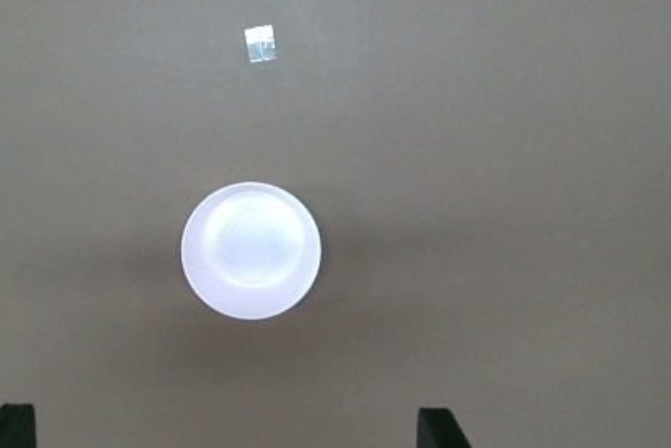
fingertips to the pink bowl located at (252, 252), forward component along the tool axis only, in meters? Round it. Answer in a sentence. Along the gripper's pointing direction, the pink bowl located at (252, 252) lies ahead of the fingertips by 0.43 m.
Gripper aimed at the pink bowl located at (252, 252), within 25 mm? no
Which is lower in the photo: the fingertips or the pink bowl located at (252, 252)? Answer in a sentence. The fingertips are lower in the photo.
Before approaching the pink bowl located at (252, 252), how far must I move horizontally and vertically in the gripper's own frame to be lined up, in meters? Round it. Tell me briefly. It's 0.01 m to the left and 0.05 m down.
